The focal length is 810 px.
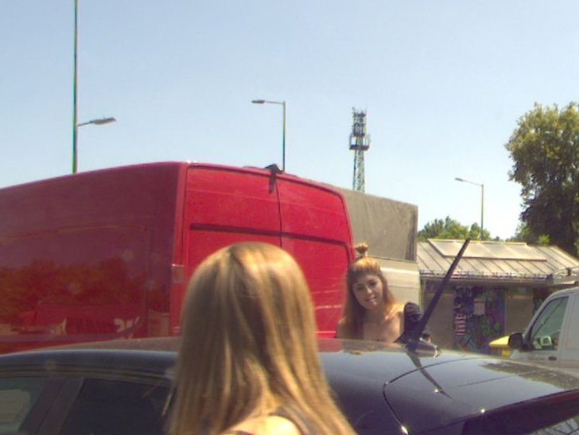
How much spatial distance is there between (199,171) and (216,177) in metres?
0.12

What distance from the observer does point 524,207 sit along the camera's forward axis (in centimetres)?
6297

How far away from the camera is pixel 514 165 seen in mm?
64133

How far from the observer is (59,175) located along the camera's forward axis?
6.10m

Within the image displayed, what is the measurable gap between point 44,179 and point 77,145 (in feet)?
77.6

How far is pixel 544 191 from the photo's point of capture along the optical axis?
63.6m

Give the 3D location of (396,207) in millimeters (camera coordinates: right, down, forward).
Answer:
(1246, -113, 9282)

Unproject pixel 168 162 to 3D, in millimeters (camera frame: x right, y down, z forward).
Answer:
(-730, -316, 5343)

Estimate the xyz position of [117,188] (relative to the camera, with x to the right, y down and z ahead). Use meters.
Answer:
(-1.09, -0.16, 5.59)

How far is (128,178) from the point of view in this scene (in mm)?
5542

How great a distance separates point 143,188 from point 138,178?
0.30ft

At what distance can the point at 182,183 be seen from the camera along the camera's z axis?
17.2 feet

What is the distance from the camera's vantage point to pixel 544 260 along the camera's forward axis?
98.2ft

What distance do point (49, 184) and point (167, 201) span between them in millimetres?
1362

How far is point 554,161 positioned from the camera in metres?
60.3

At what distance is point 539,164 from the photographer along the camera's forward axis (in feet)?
199

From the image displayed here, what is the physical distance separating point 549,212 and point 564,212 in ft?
5.44
